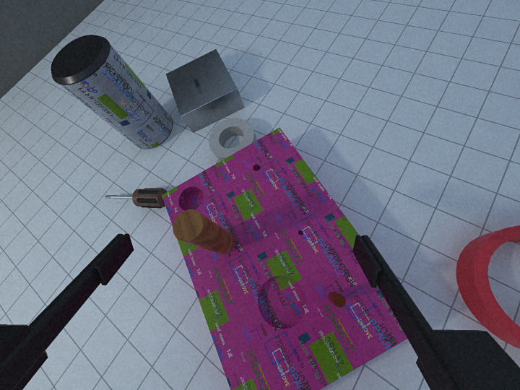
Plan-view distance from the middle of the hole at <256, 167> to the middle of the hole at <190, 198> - 7.7 cm
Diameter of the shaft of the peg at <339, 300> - 0.8 cm
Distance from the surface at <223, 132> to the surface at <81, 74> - 14.7 cm
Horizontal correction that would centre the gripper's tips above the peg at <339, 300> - 5.5 cm
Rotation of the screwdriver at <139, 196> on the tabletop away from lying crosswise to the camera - 6°
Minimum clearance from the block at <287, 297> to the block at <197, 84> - 8.4 cm
